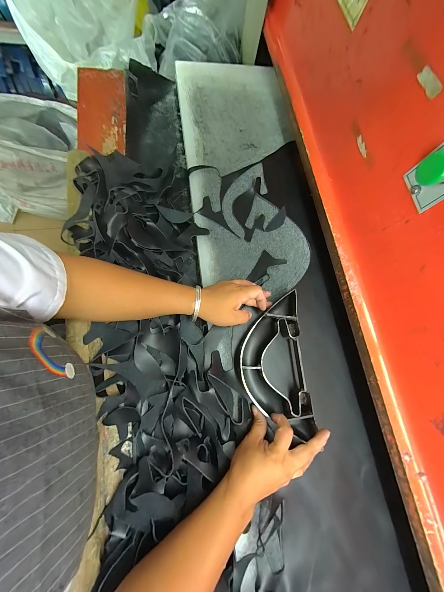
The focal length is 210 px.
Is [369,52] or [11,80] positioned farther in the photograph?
[11,80]

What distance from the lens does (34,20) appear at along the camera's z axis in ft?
2.278

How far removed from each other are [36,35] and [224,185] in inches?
33.62

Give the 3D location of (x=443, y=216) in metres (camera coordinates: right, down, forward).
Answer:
(0.269, -0.097, 0.255)

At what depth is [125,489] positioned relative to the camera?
30.9 centimetres

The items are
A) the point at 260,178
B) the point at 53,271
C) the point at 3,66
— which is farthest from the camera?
the point at 3,66

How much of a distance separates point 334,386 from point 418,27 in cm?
53.0

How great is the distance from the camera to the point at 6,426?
15.4 cm

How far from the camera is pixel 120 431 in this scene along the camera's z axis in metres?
0.349

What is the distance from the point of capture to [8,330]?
186 millimetres

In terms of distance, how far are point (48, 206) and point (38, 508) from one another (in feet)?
5.014

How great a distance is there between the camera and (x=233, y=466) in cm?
30.0

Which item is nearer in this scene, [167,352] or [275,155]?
[167,352]

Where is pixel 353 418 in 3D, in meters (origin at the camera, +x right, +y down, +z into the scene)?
(0.246, 0.228, 0.392)

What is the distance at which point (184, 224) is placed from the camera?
1.489ft

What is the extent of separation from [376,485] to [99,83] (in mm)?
1009

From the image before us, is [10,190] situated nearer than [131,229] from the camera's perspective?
No

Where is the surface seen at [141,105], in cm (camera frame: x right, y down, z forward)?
(-19.7, -46.4, 51.3)

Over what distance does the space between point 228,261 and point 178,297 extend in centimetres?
14.7

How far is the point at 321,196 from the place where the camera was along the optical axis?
1.386 feet

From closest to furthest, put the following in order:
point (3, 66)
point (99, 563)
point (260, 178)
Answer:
1. point (99, 563)
2. point (260, 178)
3. point (3, 66)

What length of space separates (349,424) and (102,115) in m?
0.866

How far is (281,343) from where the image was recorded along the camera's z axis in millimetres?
412
